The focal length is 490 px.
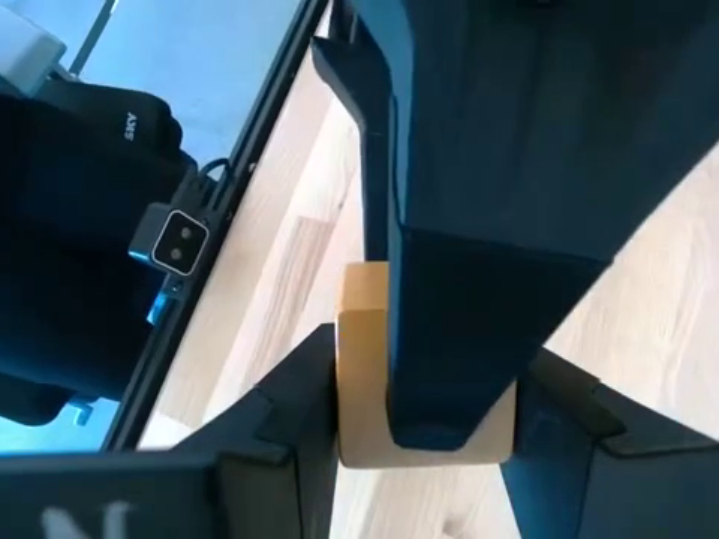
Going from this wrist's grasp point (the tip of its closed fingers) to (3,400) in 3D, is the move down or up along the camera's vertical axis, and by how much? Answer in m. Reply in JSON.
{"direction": "down", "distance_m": 0.163}

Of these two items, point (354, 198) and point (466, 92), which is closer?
point (466, 92)

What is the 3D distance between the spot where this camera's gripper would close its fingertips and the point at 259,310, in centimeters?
28.3

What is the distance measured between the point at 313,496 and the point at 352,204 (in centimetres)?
32.2

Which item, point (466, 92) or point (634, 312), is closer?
point (466, 92)

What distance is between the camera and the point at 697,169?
303mm

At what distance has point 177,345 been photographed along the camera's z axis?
399 millimetres

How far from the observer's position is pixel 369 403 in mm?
84

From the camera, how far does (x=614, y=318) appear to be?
29.2 centimetres

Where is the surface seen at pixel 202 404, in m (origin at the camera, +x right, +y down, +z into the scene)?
(-0.118, 0.102, 0.368)

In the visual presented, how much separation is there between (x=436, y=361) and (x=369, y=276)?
0.03 meters

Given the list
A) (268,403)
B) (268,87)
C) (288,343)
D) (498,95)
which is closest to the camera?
(498,95)

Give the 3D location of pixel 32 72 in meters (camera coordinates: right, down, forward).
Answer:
(-0.375, -0.226, 0.556)

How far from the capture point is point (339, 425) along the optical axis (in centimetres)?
8.5

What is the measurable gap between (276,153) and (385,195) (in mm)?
331

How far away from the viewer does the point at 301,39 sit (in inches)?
17.86

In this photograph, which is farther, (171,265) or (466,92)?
(171,265)

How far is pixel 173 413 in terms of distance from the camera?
14.76 inches

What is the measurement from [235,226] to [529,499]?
0.37 meters

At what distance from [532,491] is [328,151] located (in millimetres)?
355

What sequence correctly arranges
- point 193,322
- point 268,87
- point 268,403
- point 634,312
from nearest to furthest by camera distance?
point 268,403 → point 634,312 → point 193,322 → point 268,87

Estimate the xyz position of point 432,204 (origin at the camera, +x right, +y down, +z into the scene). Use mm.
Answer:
(7, -7, 50)

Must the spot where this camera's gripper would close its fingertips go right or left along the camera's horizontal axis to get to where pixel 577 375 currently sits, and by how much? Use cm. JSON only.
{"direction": "right", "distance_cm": 2.4}

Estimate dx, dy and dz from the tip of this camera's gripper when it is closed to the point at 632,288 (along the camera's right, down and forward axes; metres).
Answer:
(0.156, -0.007, 0.185)

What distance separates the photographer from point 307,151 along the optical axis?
41.2cm

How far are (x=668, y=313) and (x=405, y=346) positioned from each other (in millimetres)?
280

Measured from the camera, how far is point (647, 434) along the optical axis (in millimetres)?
61
